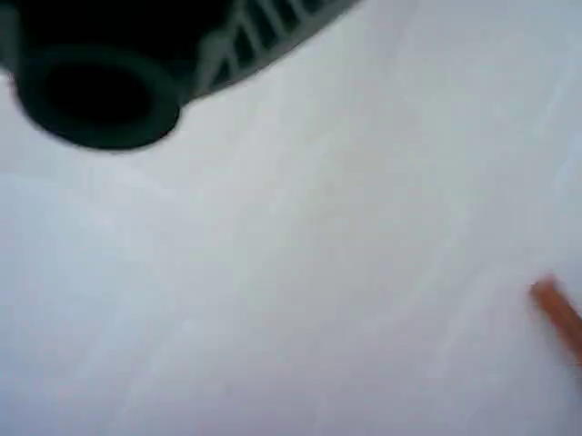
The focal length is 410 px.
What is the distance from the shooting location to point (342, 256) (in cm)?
27.8

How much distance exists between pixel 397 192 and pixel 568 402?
19.4 centimetres

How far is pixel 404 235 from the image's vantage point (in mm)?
278

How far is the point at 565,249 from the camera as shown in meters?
0.284

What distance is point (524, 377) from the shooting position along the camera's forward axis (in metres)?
0.286

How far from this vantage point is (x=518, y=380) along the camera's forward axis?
286mm

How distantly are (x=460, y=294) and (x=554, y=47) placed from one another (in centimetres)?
17.8

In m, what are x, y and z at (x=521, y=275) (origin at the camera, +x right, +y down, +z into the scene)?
(0.151, 0.039, 0.283)

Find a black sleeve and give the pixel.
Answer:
[95,95]

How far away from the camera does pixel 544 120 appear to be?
27.8cm

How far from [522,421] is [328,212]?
0.660ft

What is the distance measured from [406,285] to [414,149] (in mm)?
93

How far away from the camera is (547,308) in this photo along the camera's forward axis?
0.284 meters

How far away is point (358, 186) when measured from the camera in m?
0.276

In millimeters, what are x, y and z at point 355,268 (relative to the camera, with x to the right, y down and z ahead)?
(37, 34, 278)
